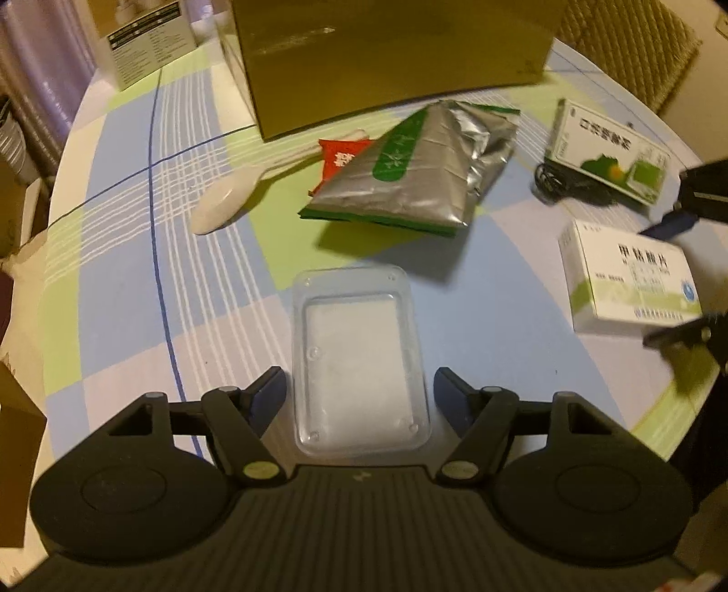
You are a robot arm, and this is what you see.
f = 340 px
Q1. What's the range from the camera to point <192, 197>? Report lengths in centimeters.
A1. 22.7 centimeters.

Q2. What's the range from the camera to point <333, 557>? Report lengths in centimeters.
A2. 3.7 centimeters.

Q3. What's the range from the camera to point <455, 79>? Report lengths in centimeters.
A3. 27.6 centimeters.

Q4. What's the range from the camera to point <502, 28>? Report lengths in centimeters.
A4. 23.0 centimeters.

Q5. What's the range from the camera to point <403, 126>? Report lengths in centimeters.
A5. 18.7 centimeters.

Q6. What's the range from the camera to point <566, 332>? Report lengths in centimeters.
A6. 17.6 centimeters.

